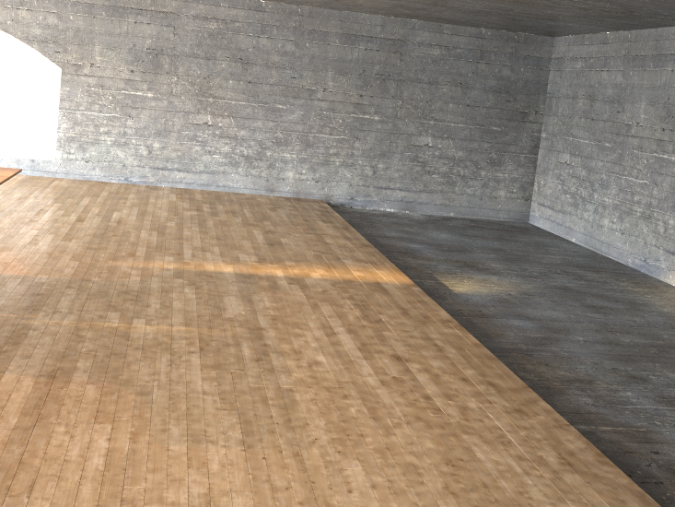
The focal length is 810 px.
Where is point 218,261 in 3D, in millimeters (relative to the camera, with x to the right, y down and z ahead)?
(-978, 62, 6691)

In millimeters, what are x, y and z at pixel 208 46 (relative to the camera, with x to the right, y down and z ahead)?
(-1655, -2650, 10204)

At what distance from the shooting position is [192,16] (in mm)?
10077

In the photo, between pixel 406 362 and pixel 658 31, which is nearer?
pixel 406 362

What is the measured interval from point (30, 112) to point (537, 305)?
6.96 meters

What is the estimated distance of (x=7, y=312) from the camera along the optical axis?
477cm

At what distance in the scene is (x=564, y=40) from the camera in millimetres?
10753

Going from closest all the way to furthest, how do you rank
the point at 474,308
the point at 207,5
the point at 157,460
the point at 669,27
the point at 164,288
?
the point at 157,460
the point at 164,288
the point at 474,308
the point at 669,27
the point at 207,5

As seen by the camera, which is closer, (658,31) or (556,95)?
(658,31)

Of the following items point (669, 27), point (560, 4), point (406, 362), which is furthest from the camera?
point (669, 27)

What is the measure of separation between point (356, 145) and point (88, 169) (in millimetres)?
3516

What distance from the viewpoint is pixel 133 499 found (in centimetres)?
294

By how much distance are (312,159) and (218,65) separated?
1.74m

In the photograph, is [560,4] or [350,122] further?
[350,122]

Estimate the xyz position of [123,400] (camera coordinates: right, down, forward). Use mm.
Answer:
(-976, 667, 3757)

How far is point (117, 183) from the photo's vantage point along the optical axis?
1027cm

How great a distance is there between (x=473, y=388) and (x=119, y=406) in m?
1.88

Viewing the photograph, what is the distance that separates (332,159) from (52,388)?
740cm

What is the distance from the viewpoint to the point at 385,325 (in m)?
5.43

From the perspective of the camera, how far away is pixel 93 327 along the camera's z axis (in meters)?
4.69

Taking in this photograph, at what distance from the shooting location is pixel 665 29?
856 cm

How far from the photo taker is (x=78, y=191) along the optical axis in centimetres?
936

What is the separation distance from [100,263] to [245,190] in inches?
183
